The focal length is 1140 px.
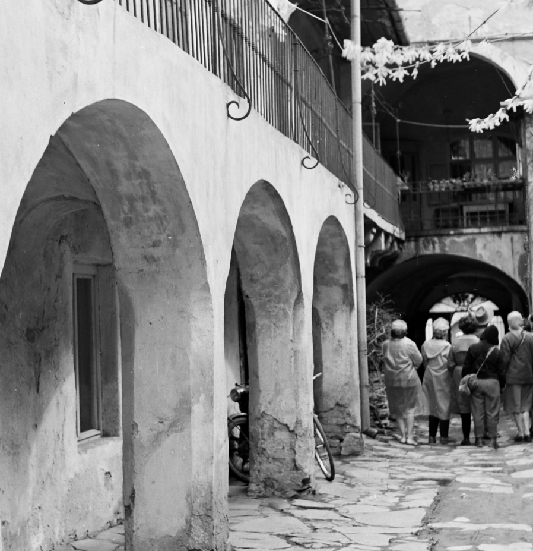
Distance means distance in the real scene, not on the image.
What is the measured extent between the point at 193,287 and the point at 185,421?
83 cm

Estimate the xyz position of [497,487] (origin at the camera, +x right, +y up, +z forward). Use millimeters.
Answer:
(2238, -2048, 11139)

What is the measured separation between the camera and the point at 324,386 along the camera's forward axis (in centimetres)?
1373

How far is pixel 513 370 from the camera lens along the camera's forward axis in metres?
14.4

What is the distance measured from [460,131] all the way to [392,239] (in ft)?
21.5

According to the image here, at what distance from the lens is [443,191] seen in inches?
880

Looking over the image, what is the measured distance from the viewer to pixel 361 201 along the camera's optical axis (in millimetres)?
14309

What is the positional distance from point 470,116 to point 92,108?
20604 mm

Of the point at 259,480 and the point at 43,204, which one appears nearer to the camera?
the point at 43,204

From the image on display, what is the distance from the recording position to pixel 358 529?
907cm

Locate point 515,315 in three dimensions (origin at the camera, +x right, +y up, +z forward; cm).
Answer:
(315, -51, 1441)

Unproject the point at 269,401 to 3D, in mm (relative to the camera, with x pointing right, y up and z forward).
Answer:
(25, -1138, 10384)

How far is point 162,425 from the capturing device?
23.3 feet

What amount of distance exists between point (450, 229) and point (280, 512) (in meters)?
13.1

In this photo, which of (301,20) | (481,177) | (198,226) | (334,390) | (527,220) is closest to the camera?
(198,226)

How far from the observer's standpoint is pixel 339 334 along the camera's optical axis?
45.4 feet

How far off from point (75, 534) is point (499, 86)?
1850 cm

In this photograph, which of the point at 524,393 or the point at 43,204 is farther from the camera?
the point at 524,393

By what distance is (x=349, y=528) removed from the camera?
9.12 m

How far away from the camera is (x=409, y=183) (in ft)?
80.9

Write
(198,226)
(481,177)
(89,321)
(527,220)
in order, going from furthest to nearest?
(481,177) > (527,220) > (89,321) > (198,226)

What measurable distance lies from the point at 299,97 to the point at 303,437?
10.7 ft

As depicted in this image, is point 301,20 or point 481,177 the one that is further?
point 481,177
